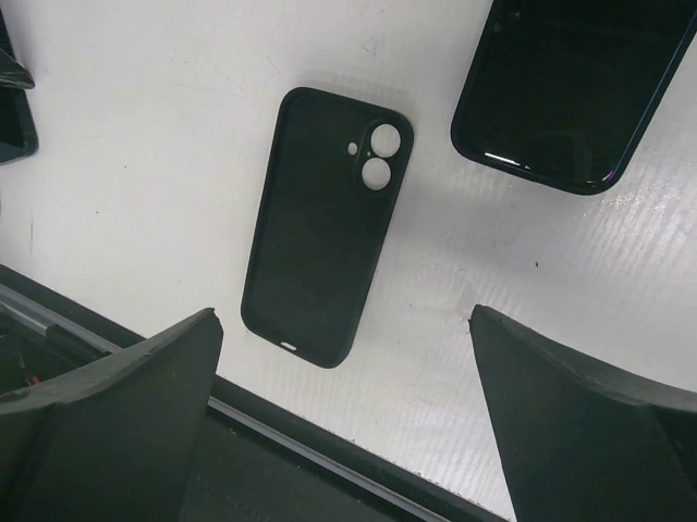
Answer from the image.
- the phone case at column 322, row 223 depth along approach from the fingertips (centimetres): 9.2
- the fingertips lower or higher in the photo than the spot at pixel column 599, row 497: higher
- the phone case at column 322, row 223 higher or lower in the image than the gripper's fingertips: higher
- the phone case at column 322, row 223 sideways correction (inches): 0.6 left
